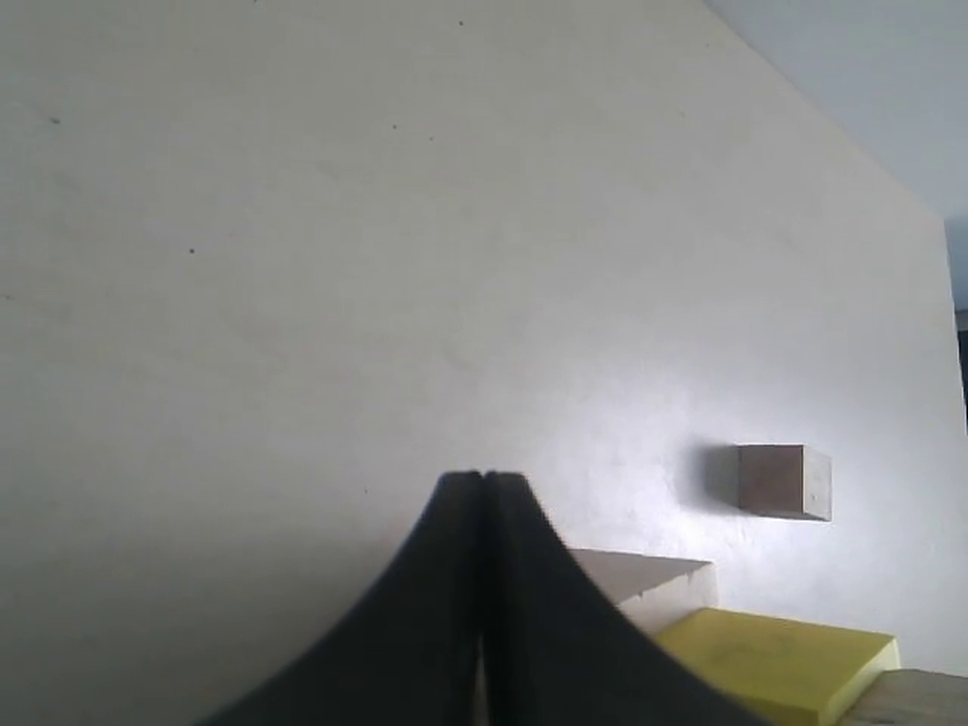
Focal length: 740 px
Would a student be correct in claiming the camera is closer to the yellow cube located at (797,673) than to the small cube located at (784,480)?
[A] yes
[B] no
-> [A] yes
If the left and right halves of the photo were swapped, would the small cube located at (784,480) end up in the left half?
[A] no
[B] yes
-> [B] yes
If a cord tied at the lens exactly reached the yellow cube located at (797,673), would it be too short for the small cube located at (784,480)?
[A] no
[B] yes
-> [B] yes
